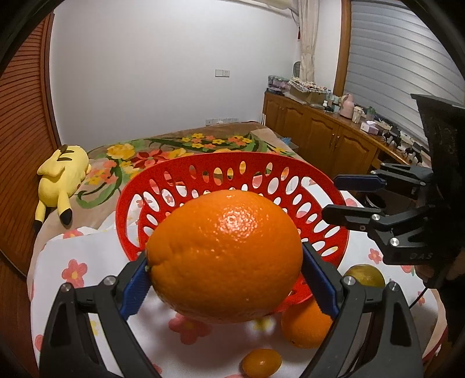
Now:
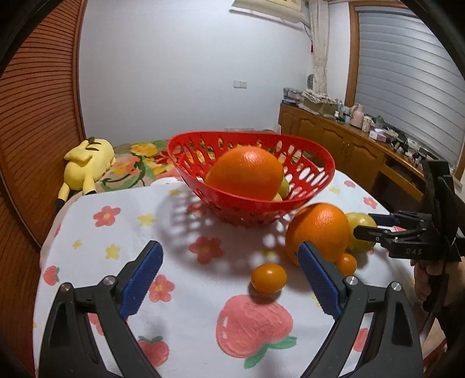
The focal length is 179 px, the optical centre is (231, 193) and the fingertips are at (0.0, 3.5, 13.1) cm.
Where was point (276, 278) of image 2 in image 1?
[269, 365]
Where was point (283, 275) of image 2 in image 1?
[278, 360]
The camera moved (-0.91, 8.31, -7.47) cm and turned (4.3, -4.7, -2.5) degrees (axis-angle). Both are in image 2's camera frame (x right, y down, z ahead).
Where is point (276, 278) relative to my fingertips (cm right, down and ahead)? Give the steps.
Match in image 1: (269, 365)
Lens distortion: too large to triangulate
Depth by eye ≈ 16.0 cm
Right of the camera ≈ 4.5 cm
Down from the camera ≈ 8.5 cm
From the fingertips = (right, down, depth) - fingertips = (4.5, 8.5, 16.0) - (0.0, 3.5, 13.1) = (4.5, 5.0, 2.9) cm
Between the fingers? no
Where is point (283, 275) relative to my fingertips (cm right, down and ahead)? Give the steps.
Match in image 1: (278, 360)
Lens distortion: too large to triangulate
Depth by eye ≈ 16.5 cm
Right of the camera ≈ 5.4 cm
Down from the camera ≈ 8.5 cm
From the fingertips = (right, down, depth) - fingertips = (5.4, 8.5, 16.5) - (0.0, 3.5, 13.1) = (5.4, 5.0, 3.4) cm
Between the fingers? no
